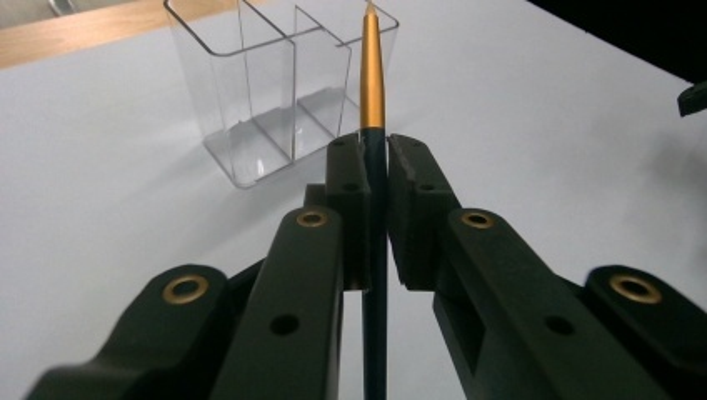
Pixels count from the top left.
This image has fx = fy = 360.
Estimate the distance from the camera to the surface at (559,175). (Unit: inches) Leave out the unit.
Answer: 11.7
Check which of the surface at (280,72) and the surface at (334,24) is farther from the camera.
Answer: surface at (334,24)
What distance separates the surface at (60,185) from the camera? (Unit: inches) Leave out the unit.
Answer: 9.0
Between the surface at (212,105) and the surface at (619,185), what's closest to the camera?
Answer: surface at (212,105)
